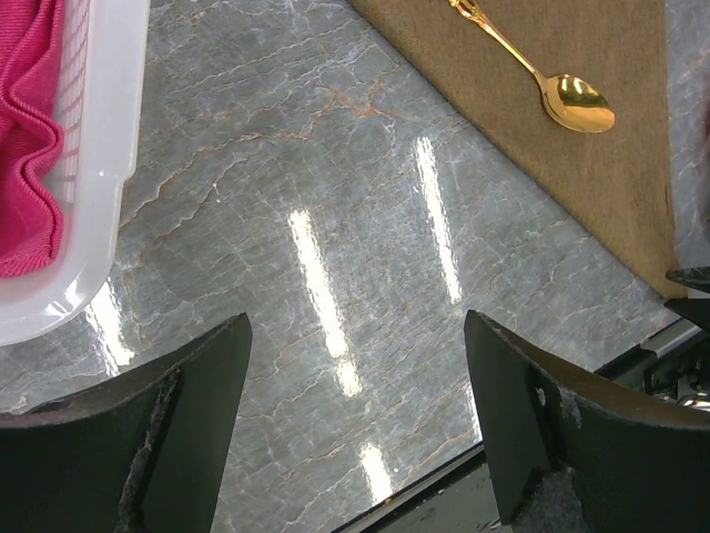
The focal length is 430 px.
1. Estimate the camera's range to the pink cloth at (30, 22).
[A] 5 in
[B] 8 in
B
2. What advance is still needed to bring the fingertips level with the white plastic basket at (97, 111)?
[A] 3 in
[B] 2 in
B
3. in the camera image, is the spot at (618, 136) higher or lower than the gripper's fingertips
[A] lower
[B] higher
B
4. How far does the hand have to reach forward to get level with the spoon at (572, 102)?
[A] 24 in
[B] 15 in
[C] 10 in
C
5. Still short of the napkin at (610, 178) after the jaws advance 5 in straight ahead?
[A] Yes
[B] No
A
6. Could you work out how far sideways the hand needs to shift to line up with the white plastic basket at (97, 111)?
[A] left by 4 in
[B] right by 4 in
A
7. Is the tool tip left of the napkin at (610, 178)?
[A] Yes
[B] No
A
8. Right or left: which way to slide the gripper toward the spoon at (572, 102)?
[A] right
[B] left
A
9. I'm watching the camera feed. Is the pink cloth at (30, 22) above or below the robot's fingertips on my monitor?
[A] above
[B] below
A
